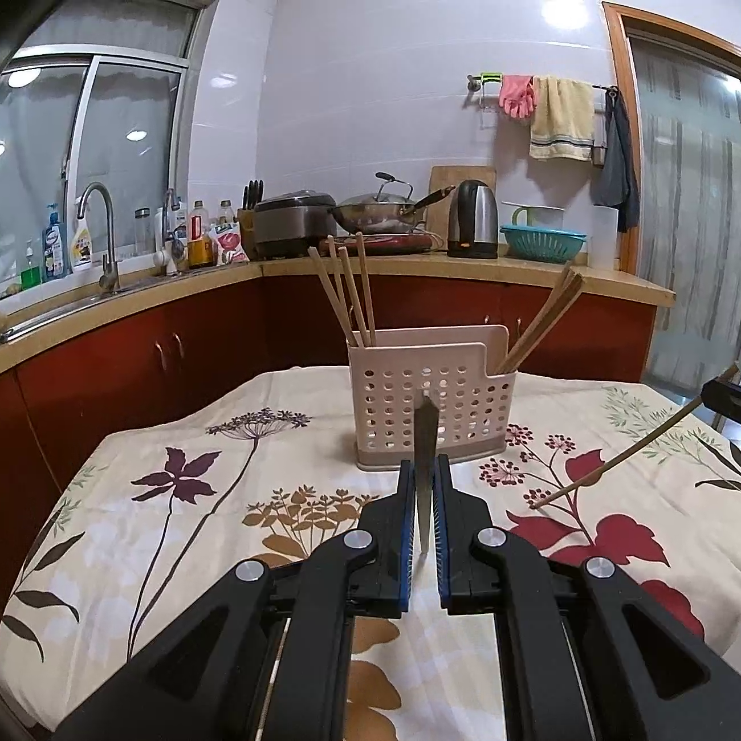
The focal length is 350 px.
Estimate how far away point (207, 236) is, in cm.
104.3
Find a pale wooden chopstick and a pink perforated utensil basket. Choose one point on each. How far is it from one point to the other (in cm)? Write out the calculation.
Pale wooden chopstick: at (329, 292), depth ≈ 29.2 cm
Pink perforated utensil basket: at (449, 363), depth ≈ 34.8 cm
Offset in the image plane ≈ 12.4 cm
Depth offset = 34.8 - 29.2 = 5.6 cm
Straight-line distance = √(offset in the image plane² + depth offset²) = √(12.4² + 5.6²) = 13.6 cm
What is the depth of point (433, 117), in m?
1.106
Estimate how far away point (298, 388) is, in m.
0.614
